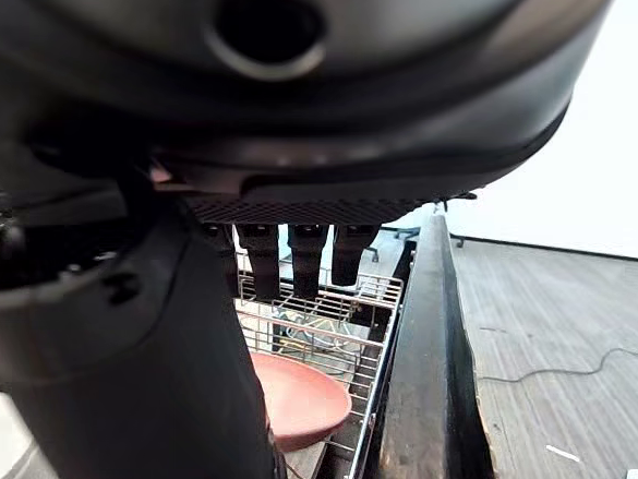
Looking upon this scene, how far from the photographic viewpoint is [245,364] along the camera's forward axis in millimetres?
75

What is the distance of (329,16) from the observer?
0.040 meters

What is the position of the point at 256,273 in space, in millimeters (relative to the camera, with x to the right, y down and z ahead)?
(-31, 17, 164)

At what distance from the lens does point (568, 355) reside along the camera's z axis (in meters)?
1.275

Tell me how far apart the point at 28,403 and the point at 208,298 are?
1.17 inches

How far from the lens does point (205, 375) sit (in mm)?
61

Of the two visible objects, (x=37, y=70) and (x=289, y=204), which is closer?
(x=37, y=70)

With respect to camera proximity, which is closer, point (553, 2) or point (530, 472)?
point (553, 2)

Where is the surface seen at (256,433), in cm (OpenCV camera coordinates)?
(-1.5, 4.7, 7.7)

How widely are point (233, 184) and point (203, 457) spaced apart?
0.053 meters

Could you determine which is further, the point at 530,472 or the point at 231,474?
the point at 530,472

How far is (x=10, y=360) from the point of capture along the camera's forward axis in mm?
44

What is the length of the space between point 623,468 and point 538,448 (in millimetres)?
192

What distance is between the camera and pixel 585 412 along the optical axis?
0.990m

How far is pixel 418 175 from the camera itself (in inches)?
2.55

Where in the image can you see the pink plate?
(303, 400)

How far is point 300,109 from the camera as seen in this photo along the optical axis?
5.0 cm

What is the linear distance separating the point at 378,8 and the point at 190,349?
0.190ft
